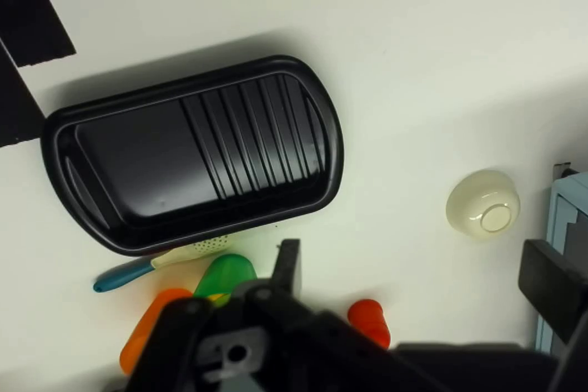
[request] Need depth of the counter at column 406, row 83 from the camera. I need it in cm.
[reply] Approximately 38.9 centimetres.
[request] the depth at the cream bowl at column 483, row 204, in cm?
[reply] Its depth is about 43.0 centimetres.
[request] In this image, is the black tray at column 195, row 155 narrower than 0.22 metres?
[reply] yes
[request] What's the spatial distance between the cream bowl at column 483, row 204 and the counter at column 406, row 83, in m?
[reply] Looks like 0.151 metres.
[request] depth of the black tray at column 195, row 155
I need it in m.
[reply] Its depth is about 0.390 metres.
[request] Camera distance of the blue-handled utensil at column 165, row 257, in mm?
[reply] About 431 millimetres from the camera.
